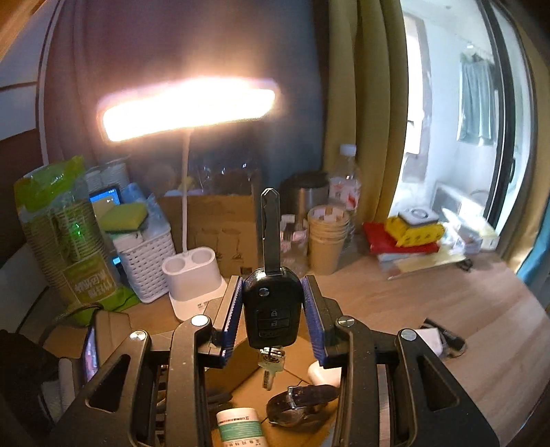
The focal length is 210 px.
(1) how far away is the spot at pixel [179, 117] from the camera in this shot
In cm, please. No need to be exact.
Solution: About 14 cm.
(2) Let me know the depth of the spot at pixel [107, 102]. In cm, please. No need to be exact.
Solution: About 9 cm.
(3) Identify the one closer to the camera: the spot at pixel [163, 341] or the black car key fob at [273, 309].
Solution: The spot at pixel [163, 341].
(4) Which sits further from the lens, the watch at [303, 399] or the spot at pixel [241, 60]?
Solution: The spot at pixel [241, 60].
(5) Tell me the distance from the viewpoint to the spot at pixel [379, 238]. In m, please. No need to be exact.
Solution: About 0.41 m.
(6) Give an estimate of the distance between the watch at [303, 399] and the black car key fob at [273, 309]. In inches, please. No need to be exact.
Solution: About 5 in.
